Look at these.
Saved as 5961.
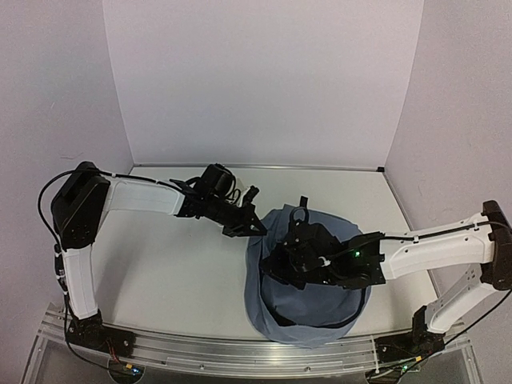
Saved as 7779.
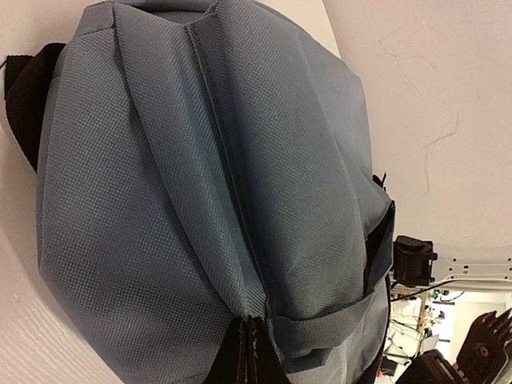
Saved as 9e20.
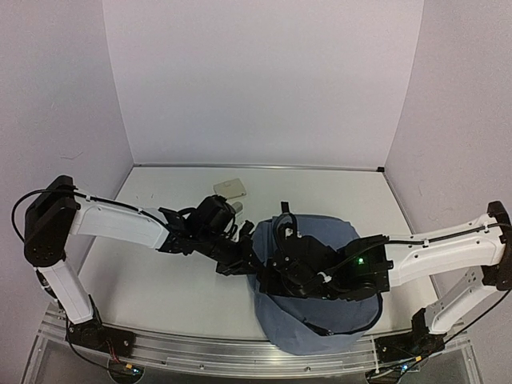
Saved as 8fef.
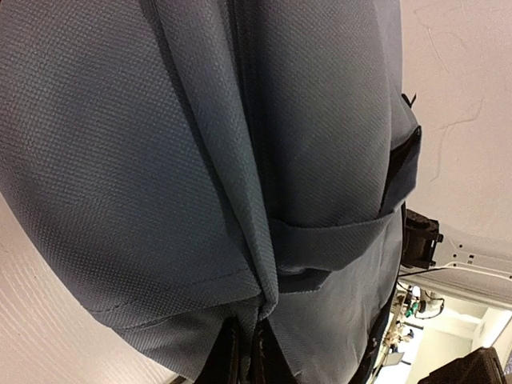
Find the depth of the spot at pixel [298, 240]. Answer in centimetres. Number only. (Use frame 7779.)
10.1

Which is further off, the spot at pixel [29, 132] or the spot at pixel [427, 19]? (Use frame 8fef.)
spot at pixel [427, 19]

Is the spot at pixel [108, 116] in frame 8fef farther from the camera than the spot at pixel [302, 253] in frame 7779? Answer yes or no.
no

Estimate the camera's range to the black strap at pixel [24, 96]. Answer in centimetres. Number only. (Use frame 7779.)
8.9

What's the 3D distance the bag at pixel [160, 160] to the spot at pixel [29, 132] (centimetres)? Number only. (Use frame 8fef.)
3.8

